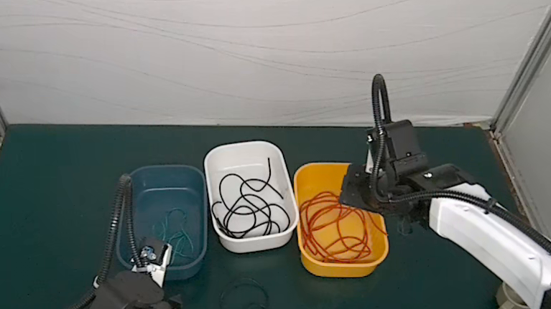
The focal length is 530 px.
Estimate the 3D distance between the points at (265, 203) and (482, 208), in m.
0.540
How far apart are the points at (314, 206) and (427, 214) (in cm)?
44.3
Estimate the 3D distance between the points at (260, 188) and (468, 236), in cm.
55.2
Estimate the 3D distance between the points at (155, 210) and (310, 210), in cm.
32.0
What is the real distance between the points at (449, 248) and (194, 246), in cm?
50.7
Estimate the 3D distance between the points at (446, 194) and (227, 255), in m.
0.497
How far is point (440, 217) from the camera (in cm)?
62.6
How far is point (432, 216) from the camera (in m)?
0.622
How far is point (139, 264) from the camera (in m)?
0.635
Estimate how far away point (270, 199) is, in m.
1.098
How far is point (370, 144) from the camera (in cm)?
72.4
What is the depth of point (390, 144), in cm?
70.2
